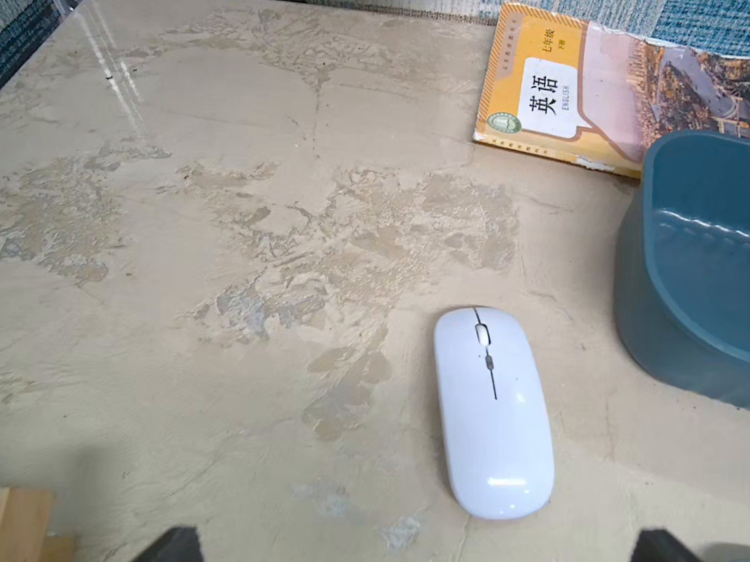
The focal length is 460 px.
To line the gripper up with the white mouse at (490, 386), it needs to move 4 centimeters to the right.
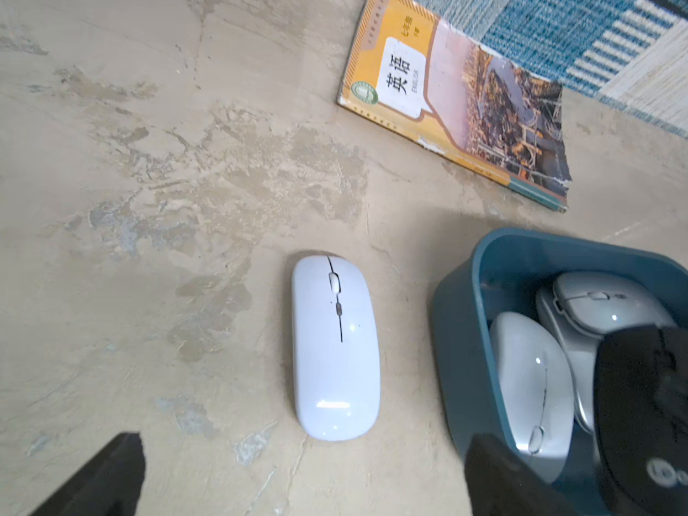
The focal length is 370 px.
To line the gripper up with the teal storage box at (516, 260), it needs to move 16 centimeters to the right.
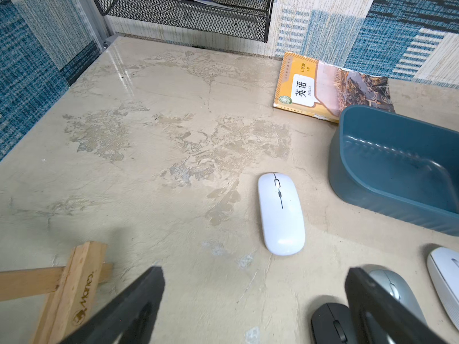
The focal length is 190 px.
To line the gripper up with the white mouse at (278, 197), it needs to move 3 centimeters to the right.
